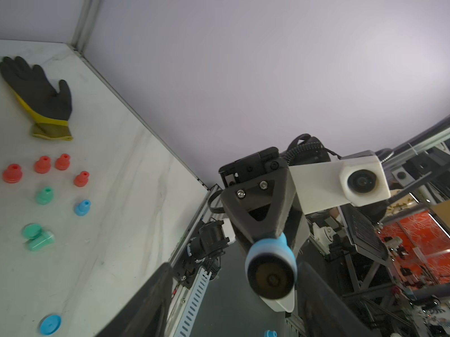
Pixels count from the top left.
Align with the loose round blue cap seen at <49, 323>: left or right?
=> The answer is left.
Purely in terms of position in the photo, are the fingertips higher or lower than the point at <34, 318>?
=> In the photo, the fingertips appear higher than the point at <34, 318>.
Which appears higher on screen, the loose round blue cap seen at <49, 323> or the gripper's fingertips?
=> The gripper's fingertips are higher in the photo.
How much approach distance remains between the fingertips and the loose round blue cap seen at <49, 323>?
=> 0.113 meters forward.
